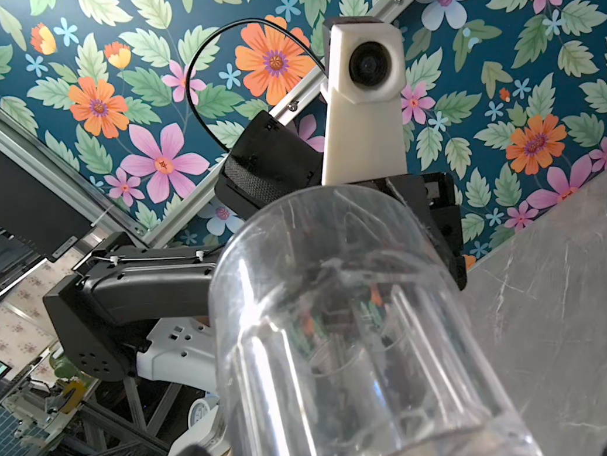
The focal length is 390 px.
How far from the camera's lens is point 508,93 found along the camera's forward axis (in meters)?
0.58

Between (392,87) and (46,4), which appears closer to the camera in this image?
(392,87)

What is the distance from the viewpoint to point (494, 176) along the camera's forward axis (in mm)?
644

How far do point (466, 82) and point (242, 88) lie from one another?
14.05 inches

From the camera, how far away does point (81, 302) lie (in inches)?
17.03

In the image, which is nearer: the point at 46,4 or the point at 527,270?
the point at 527,270

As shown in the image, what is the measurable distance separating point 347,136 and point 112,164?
654mm

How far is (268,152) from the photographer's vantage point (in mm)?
286

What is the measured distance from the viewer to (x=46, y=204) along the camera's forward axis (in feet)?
2.93

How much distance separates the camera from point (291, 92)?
616mm

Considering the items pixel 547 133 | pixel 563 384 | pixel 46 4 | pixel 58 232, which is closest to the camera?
pixel 563 384

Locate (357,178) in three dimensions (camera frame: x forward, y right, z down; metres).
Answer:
(0.220, 0.033, -0.026)

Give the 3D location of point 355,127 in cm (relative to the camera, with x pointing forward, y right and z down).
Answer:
(21.1, 3.0, -5.1)

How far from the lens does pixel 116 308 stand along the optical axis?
42.5 cm

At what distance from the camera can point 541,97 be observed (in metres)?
0.57

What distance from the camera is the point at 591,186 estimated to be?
53.1 cm

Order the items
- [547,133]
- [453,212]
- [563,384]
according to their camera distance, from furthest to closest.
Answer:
[547,133] > [563,384] > [453,212]

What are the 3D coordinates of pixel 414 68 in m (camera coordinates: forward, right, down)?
(0.601, 0.178, -0.236)

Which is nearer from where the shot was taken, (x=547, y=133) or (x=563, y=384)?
(x=563, y=384)

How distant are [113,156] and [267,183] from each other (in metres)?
0.56

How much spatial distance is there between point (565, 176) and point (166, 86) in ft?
2.24

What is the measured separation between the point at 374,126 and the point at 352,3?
45.4 cm

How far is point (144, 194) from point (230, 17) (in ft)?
1.08
